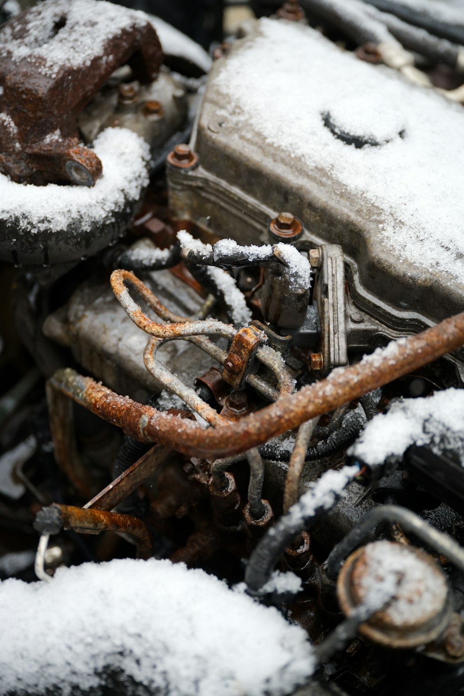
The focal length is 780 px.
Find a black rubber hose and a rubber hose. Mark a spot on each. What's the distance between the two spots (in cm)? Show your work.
Black rubber hose: pixel (296, 524), depth ≈ 53.8 cm
Rubber hose: pixel (318, 449), depth ≈ 66.8 cm
Difference in the image plane ≈ 4.6 cm
Depth difference = 66.8 − 53.8 = 13.0 cm
Total distance = √(difference in the image plane² + depth difference²) = √(4.6² + 13.0²) = 13.8 cm
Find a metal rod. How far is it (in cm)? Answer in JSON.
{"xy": [297, 462], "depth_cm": 58.7}
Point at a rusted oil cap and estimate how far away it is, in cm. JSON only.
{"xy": [409, 598], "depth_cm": 50.1}
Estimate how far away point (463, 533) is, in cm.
64.9
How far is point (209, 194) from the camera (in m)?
0.823
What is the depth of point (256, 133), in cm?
78.4
